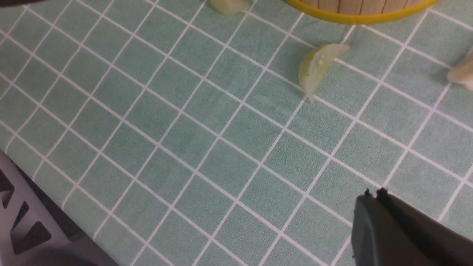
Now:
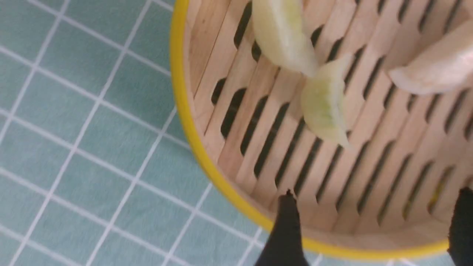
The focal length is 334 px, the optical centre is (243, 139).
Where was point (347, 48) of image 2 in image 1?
out of view
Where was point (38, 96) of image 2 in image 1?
out of view
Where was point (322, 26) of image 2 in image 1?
out of view
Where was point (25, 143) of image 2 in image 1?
out of view
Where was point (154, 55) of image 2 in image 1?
out of view
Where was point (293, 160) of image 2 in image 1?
out of view
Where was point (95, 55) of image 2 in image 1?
out of view
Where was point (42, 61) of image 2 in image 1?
out of view
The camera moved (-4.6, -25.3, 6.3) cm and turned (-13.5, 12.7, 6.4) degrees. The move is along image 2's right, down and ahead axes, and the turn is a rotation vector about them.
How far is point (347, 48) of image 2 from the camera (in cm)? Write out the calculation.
Match in image 1: out of view, so can't triangulate
Depth by eye ≈ 19.0 cm
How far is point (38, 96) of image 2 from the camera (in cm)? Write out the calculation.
Match in image 1: out of view, so can't triangulate
Depth by eye ≈ 22.2 cm
